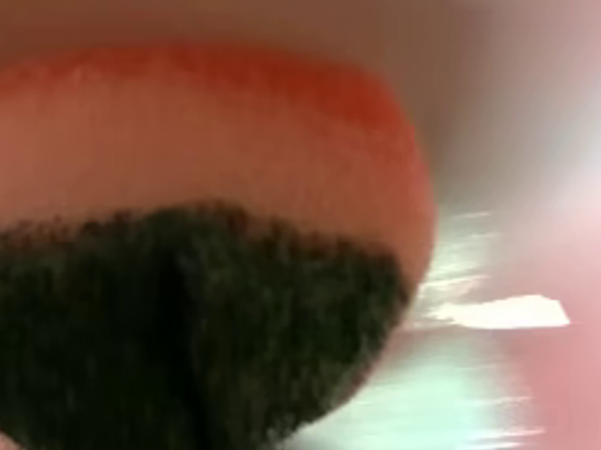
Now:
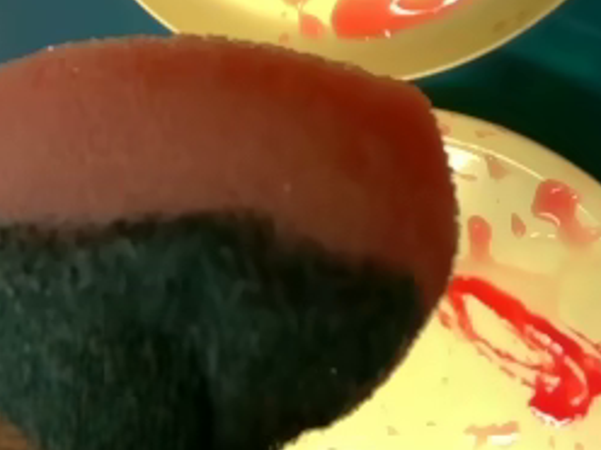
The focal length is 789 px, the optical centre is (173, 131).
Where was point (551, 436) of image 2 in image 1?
out of view
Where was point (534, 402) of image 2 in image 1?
out of view
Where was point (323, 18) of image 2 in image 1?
out of view
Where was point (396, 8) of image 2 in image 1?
out of view
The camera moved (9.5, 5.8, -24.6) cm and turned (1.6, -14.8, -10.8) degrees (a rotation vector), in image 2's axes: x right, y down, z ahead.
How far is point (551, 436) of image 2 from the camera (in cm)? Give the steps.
Same point in image 1: out of view, so can't triangulate
Depth by eye ≈ 26.0 cm
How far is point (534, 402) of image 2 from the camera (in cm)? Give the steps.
Same point in image 1: out of view, so can't triangulate
Depth by eye ≈ 26.1 cm
